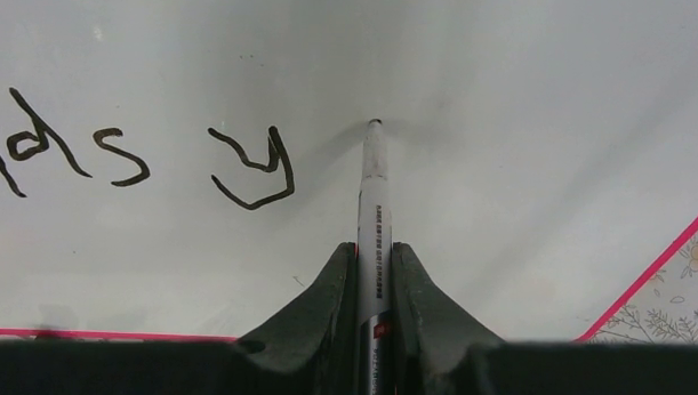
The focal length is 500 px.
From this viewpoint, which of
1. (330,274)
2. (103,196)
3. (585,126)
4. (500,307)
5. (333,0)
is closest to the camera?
(330,274)

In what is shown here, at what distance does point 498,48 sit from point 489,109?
0.075ft

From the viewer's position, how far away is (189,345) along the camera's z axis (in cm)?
3.4

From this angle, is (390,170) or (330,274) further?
(390,170)

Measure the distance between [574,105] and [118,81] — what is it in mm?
152

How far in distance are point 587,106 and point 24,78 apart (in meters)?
0.187

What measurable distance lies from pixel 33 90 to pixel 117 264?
0.332 ft

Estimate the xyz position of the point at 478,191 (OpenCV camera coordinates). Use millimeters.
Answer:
(53, -3, 198)

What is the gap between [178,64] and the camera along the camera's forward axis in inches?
6.23

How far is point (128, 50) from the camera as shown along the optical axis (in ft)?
0.507

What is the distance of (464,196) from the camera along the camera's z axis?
0.201 m

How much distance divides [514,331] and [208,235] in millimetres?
191

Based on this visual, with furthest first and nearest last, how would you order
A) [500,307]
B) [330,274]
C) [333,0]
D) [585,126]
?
[500,307], [585,126], [333,0], [330,274]

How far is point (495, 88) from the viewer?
16.1 cm

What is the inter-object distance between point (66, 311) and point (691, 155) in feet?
1.022

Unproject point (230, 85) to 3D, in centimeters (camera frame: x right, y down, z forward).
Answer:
(-3.8, -3.7, 16.3)

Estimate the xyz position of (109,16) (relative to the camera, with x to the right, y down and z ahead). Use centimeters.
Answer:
(-7.0, -5.3, 14.7)

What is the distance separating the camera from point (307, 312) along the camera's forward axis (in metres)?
0.092

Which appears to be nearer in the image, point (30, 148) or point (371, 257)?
point (371, 257)

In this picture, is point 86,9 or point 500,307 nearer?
point 86,9

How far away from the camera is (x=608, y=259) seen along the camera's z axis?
0.241m

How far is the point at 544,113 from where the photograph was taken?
16.8 cm

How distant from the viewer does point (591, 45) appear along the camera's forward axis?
0.488ft
